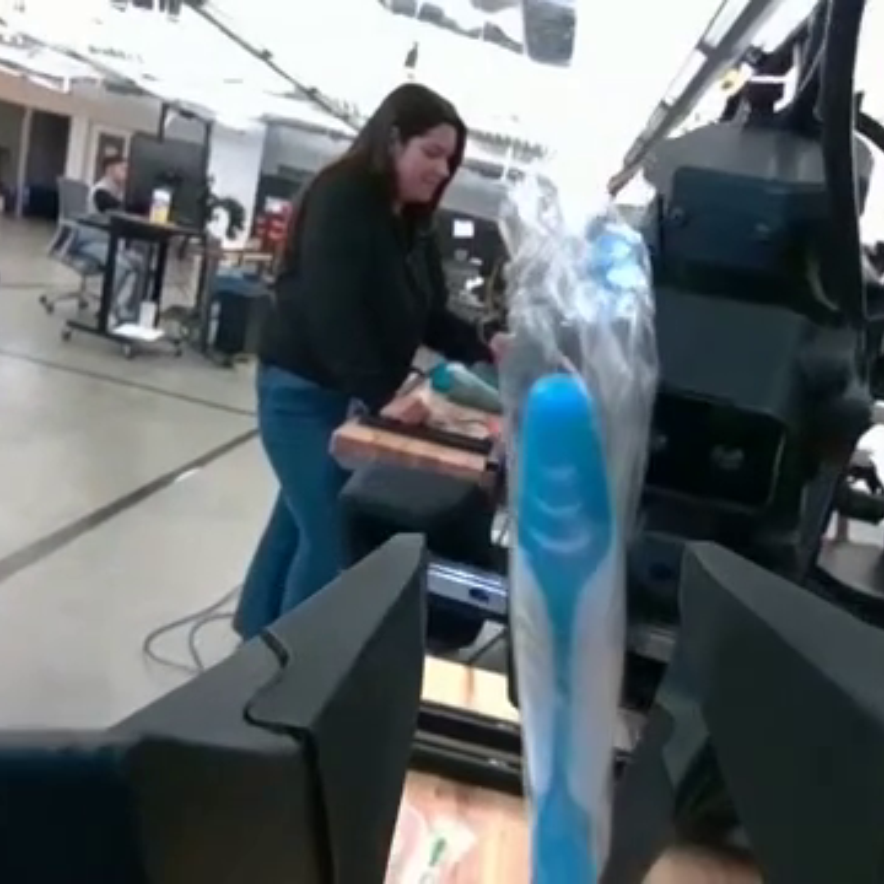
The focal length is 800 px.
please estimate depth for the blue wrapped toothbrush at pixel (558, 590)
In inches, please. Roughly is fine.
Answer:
4
